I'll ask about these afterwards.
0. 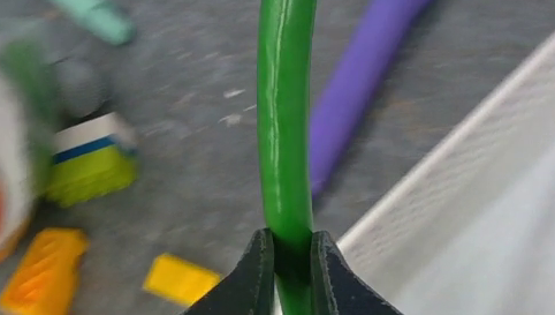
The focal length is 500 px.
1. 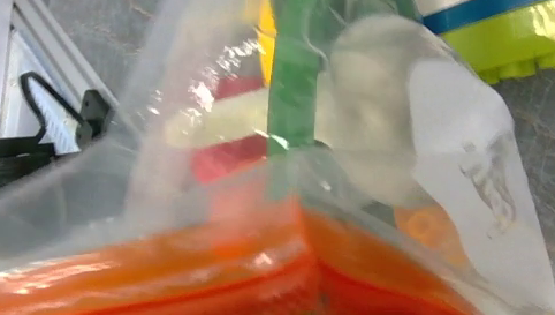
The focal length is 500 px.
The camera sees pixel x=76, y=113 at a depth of 0.53 m.
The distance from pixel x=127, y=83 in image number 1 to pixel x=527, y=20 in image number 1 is 0.35 m.
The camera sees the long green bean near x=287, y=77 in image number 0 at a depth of 0.13 m.
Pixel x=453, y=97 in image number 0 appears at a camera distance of 0.36 m.
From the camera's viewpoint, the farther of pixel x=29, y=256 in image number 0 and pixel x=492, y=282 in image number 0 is pixel x=29, y=256 in image number 0.
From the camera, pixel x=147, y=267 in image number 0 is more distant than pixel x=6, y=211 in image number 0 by 0.11 m.
